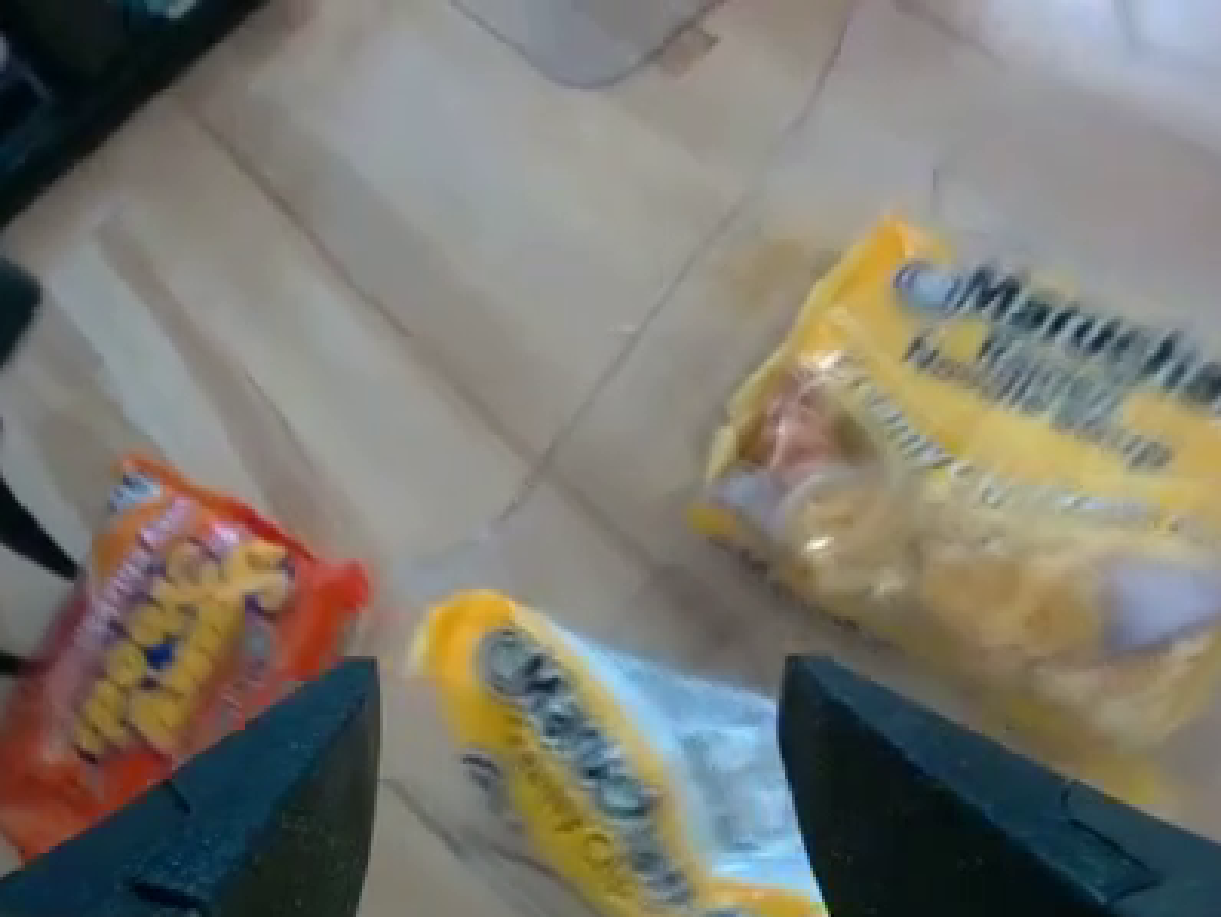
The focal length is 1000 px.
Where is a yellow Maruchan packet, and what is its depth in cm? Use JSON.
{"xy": [1016, 473], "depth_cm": 25.2}
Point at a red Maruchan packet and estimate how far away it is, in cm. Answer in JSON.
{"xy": [204, 621], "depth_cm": 30.7}
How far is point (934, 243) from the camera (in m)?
0.28
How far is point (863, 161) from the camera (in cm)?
33.9
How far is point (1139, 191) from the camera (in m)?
0.31
